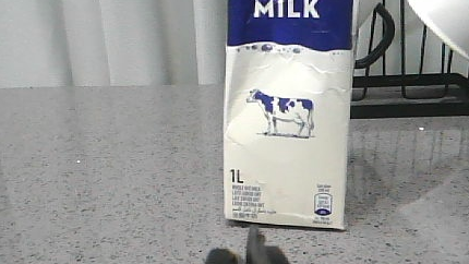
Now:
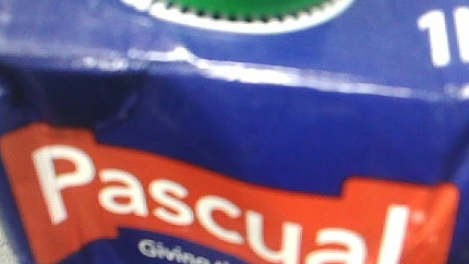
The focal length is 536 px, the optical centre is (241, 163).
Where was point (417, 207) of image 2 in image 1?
out of view
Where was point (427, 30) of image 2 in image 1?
out of view
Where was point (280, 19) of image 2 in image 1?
out of view
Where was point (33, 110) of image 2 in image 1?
out of view
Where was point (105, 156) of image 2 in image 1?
out of view
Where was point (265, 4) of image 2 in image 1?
out of view
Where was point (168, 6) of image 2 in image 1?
out of view
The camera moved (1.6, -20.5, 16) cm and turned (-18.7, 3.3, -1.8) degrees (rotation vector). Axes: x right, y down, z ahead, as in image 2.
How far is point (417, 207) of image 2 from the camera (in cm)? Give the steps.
In image 1: out of view, so can't triangulate
Estimated depth ≈ 5.6 cm
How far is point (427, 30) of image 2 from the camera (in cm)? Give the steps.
In image 1: out of view, so can't triangulate
Estimated depth ≈ 5.4 cm
